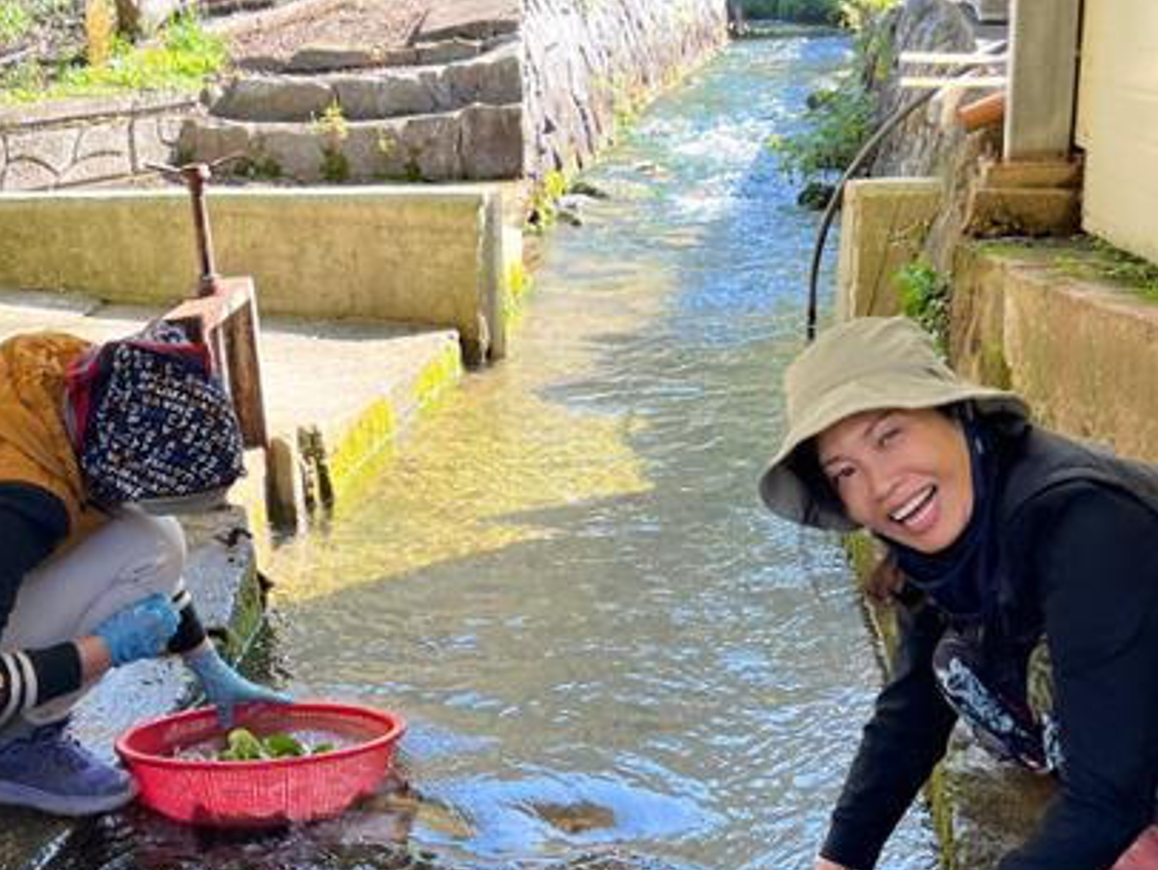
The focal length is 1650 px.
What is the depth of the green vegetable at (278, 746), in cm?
391.8
